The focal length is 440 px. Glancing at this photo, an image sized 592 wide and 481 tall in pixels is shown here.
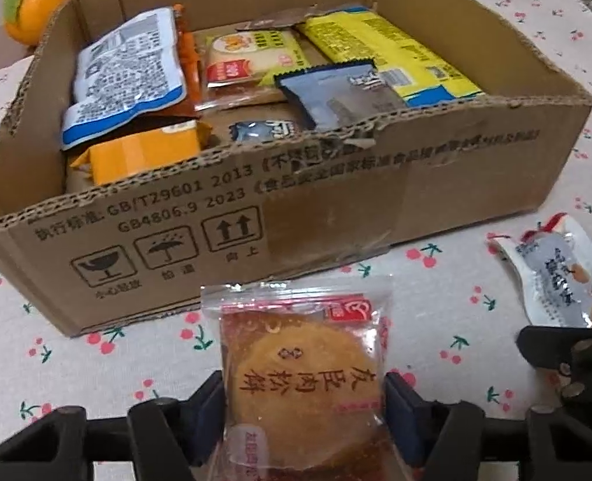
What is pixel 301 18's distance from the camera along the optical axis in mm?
305

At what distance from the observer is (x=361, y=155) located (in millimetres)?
142

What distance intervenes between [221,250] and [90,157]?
8.0 cm

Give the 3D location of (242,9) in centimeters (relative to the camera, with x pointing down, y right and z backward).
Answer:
(-19.2, -4.5, -32.3)

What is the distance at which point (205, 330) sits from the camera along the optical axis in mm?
180

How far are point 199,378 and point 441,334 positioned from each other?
103mm

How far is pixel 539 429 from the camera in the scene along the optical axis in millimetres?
75

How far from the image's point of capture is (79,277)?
0.472 ft

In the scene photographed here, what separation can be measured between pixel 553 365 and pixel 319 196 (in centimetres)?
11.3

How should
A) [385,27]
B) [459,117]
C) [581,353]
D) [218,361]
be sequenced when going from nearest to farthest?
[581,353]
[459,117]
[218,361]
[385,27]

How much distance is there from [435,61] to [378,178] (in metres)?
0.143

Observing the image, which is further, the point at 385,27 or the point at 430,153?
the point at 385,27

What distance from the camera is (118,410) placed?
157mm

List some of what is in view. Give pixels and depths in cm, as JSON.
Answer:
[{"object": "pastry packet", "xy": [301, 388], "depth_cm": 13.3}, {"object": "orange", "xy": [36, 6], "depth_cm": 32.7}, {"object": "cardboard box", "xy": [290, 190], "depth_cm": 14.6}]

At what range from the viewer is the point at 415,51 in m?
0.257

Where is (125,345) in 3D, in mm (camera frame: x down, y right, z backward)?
(44, -74, -174)

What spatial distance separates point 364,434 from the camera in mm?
127

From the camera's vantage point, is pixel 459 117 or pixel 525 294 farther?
pixel 525 294
